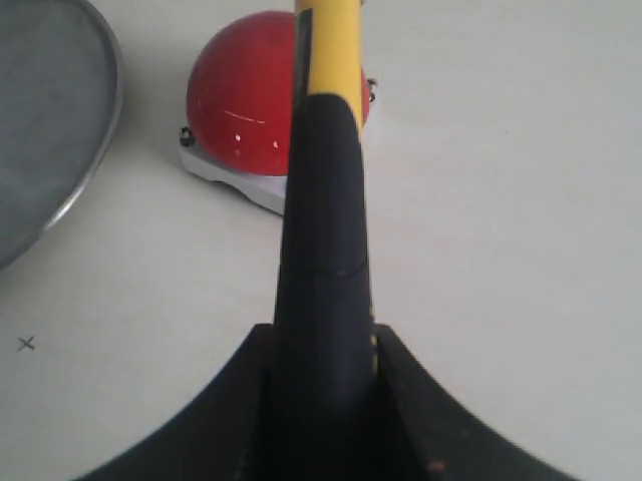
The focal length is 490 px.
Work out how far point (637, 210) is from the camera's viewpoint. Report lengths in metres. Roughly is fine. 0.25 m.
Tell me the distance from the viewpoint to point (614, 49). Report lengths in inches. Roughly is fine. 12 in.
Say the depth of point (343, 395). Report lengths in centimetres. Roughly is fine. 8 cm.
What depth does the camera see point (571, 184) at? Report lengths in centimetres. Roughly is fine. 26 cm.
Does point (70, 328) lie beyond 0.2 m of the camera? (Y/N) Y.
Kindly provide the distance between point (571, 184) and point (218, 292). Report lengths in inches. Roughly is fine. 8 in.
